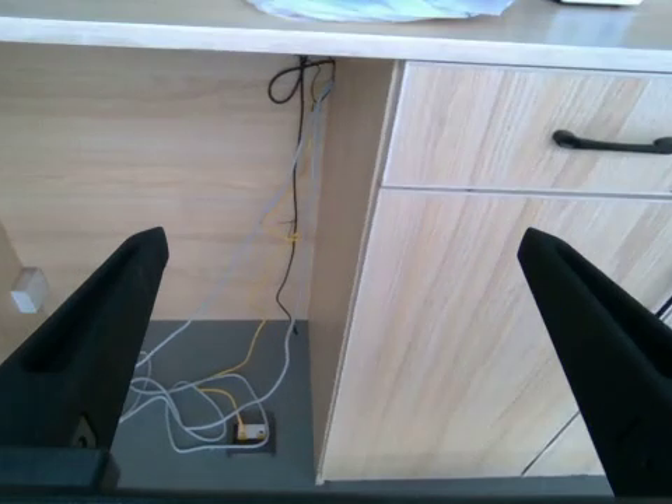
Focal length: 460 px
From the viewpoint of this photo, the surface at (471, 389) is 78 centimetres away.
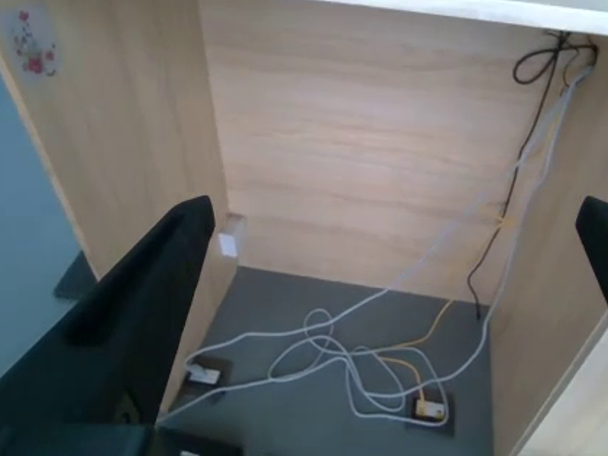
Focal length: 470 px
From the viewpoint of this photo, the surface at (272, 217) is 128 centimetres away.
